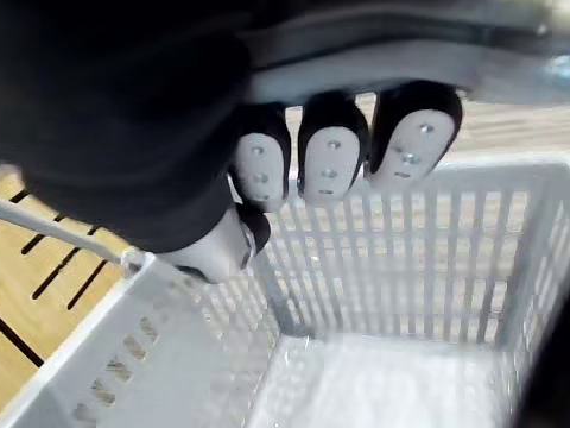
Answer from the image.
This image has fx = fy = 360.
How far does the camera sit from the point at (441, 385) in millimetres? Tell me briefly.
Somewhere near 325 mm.

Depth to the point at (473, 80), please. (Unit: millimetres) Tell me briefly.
70 mm or so.

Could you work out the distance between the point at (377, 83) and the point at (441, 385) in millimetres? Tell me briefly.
Around 329 mm.

